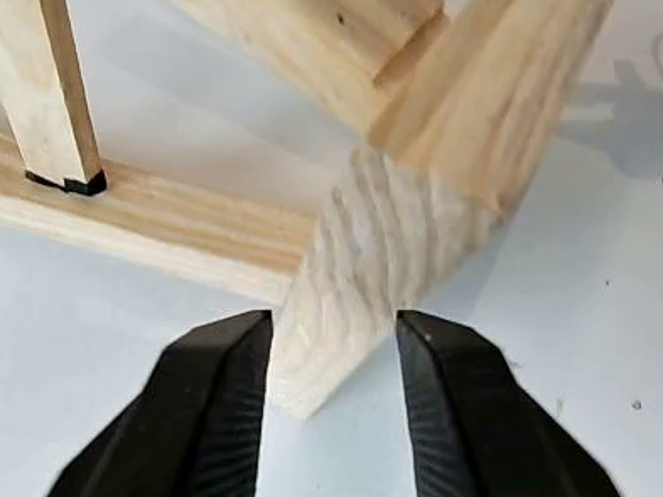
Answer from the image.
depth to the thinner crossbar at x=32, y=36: 15.9 cm
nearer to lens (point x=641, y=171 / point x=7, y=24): point x=7, y=24
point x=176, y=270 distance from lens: 20.0 cm
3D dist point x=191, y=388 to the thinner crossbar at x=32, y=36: 14.2 cm
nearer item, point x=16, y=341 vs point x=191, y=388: point x=191, y=388
